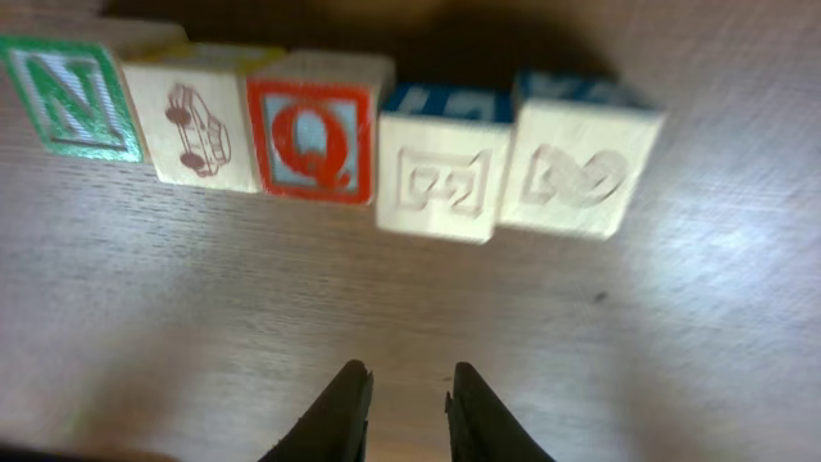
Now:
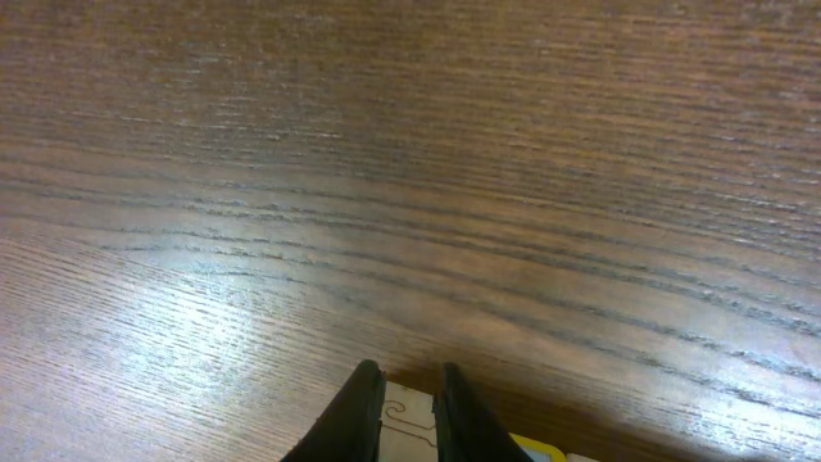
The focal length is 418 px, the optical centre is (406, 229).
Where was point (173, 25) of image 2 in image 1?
out of view
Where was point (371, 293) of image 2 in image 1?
out of view
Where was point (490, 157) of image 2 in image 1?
out of view
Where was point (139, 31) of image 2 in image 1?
out of view
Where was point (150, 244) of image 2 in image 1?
out of view
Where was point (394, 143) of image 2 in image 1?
out of view
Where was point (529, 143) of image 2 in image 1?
out of view
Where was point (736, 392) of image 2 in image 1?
out of view
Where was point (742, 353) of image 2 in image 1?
out of view
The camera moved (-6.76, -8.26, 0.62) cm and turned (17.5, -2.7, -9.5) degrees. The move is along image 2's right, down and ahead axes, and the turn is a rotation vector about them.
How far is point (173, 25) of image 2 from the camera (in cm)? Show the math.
Same point in image 1: out of view, so can't triangulate
Depth ≈ 11.9 cm
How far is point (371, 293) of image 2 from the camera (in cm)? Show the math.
Same point in image 1: out of view, so can't triangulate
Depth ≈ 12.4 cm
